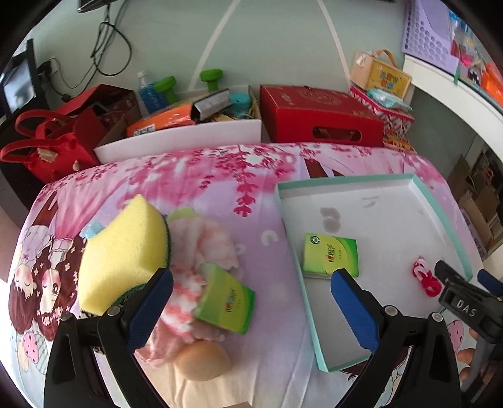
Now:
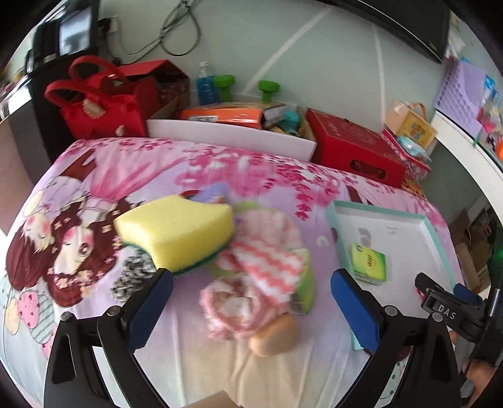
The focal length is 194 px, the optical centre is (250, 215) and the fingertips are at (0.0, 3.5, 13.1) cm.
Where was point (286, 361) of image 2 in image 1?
[227, 384]
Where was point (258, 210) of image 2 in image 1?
[181, 220]
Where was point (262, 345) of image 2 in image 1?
[184, 372]
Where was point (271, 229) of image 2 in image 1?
[187, 242]
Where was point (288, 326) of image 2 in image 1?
[208, 352]
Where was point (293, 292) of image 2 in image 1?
[192, 320]
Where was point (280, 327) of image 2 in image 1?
[195, 354]
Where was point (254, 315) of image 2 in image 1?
[156, 345]
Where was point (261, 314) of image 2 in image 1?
[162, 344]
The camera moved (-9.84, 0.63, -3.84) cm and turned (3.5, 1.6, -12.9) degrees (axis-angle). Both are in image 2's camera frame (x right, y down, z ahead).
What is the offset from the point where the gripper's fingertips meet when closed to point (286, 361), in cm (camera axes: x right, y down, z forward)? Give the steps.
In image 1: (227, 384)
Lens distortion: too large to triangulate
Depth by eye ≈ 15.7 cm
Right of the camera ≈ 3.7 cm
Down from the camera ≈ 15.2 cm
Offset = (right, down, depth) - fingertips = (3.7, 15.2, 15.7) - (0.0, 3.5, 13.1) = (3.7, 11.7, 2.6) cm
Is that point where the fingertips would close? no
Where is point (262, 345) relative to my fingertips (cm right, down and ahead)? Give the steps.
In image 1: (184, 372)
Lens distortion: too large to triangulate
Depth by eye ≈ 14.4 cm
Right of the camera ≈ 1.1 cm
Down from the camera ≈ 11.6 cm
Offset = (right, down, depth) - fingertips = (1.1, 11.6, 14.4) - (0.0, 3.5, 13.1) = (1.1, 8.1, 1.3) cm
Is that point where the fingertips would close? no
